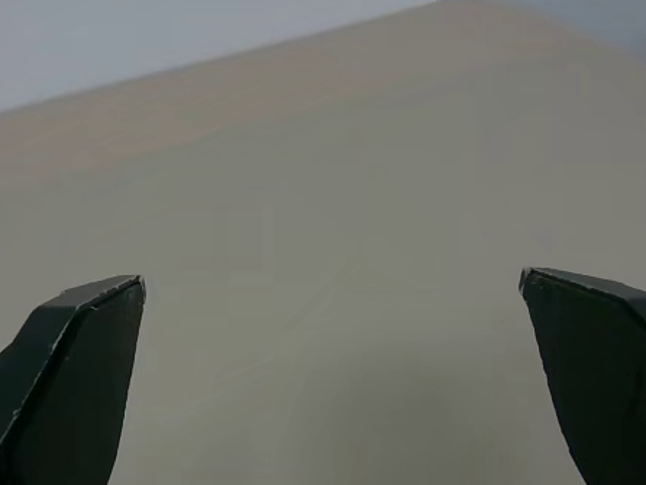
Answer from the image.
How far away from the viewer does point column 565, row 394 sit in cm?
9.2
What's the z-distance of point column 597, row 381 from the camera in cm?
8.4
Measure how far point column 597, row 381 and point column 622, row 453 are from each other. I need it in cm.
1.0
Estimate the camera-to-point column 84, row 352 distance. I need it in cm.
7.2
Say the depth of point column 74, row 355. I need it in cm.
6.8
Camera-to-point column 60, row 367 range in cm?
6.5
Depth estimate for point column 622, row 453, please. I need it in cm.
7.9
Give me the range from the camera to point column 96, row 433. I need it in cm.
7.6
